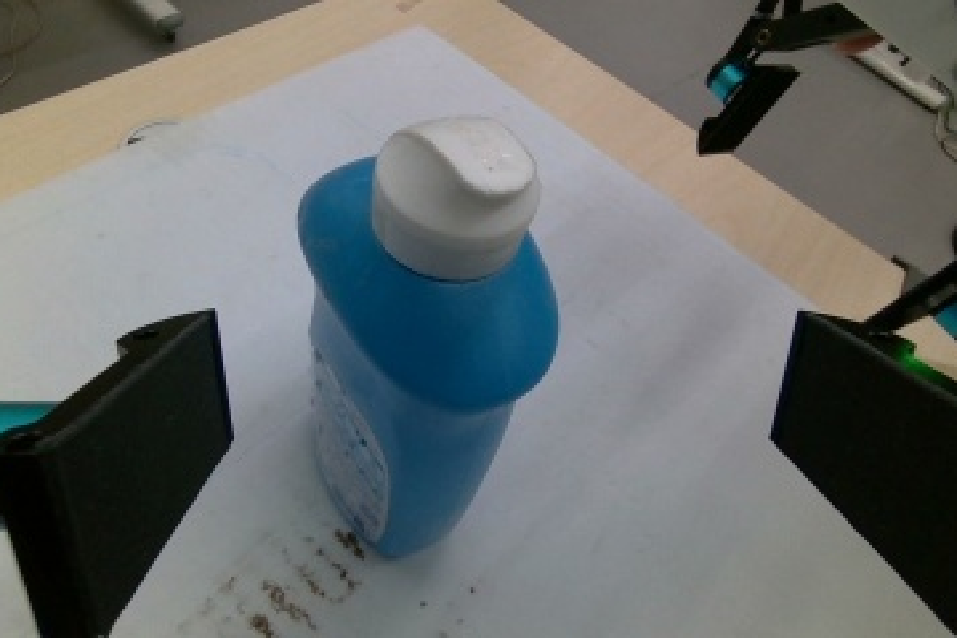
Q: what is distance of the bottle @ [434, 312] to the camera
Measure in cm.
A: 11.8
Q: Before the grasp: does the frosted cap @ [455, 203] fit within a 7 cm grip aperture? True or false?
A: true
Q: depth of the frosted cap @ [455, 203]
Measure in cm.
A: 10.2
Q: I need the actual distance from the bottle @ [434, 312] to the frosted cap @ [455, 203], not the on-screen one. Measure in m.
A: 0.025
